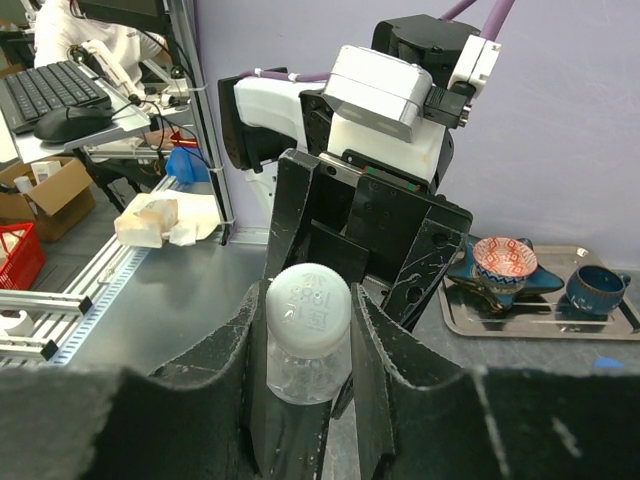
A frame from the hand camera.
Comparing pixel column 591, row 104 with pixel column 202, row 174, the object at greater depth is pixel column 202, row 174.
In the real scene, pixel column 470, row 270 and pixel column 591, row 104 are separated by 36.0 cm, point to point.
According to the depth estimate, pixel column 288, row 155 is 20.5 cm from the camera.
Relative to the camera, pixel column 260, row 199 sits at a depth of 57.0 cm.
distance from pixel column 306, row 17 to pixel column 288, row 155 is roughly 56.1 cm
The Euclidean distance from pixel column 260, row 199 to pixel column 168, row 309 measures 35.2 cm.
